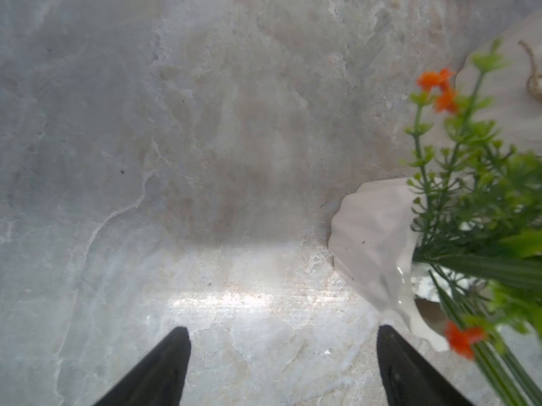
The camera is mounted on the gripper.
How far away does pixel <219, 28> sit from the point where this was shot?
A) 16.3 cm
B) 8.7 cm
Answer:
A) 16.3 cm
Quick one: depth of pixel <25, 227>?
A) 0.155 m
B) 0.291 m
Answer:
A) 0.155 m
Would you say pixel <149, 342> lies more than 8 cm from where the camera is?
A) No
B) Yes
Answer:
B) Yes
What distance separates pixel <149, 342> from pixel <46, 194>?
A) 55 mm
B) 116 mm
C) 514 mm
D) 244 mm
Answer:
B) 116 mm
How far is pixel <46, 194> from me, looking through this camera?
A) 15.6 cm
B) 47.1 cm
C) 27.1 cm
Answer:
A) 15.6 cm
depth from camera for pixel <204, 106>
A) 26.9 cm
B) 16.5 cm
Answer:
B) 16.5 cm
